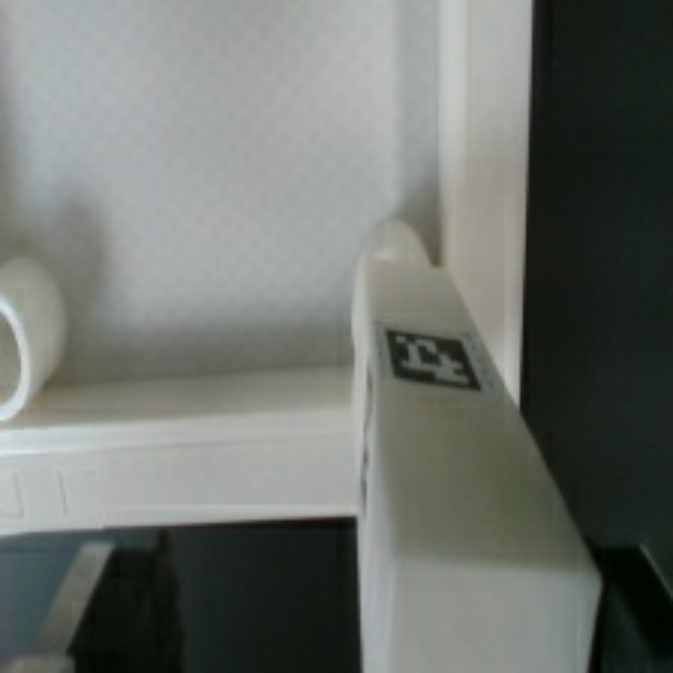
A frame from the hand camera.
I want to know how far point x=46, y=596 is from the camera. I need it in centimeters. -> 24.0 cm
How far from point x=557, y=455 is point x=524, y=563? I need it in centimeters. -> 16.2 cm
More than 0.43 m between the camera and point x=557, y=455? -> no
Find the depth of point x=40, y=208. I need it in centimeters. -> 20.3 cm
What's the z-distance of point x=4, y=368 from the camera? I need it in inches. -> 7.8 in
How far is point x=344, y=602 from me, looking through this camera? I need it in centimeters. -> 23.3 cm
